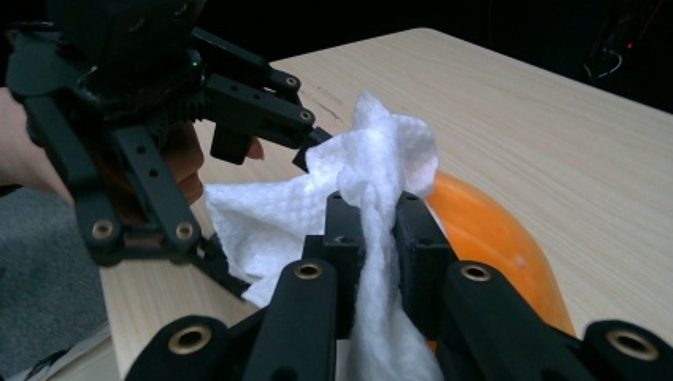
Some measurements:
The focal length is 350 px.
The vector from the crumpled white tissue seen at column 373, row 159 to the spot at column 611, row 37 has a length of 1888 millimetres.
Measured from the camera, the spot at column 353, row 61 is 538 millimetres away.
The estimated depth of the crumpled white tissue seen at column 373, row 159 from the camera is 103 millimetres.
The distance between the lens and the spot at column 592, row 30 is 1434 millimetres.
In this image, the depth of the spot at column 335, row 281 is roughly 66 millimetres.
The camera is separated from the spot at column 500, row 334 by 52 millimetres.
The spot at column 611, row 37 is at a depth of 1452 millimetres.
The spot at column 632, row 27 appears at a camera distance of 1422 millimetres.
